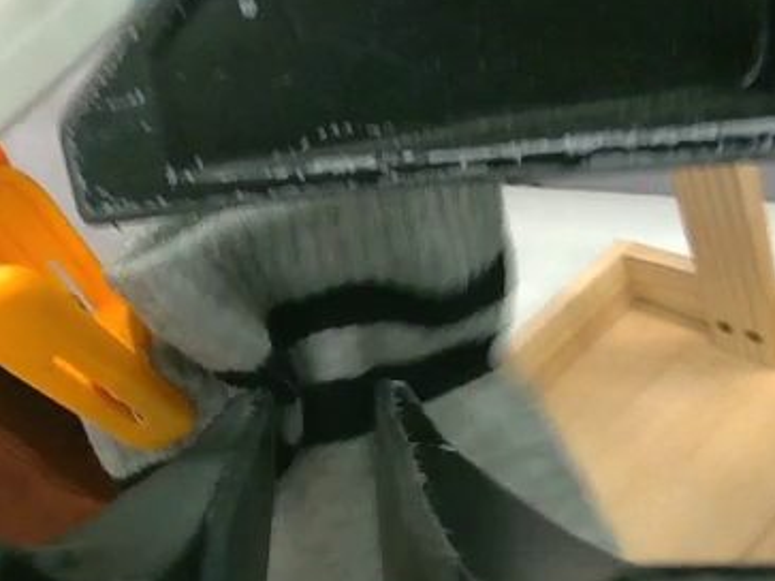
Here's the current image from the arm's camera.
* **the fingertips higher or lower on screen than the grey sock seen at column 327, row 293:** lower
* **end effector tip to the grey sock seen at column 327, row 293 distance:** 20 millimeters
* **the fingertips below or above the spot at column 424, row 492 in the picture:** above
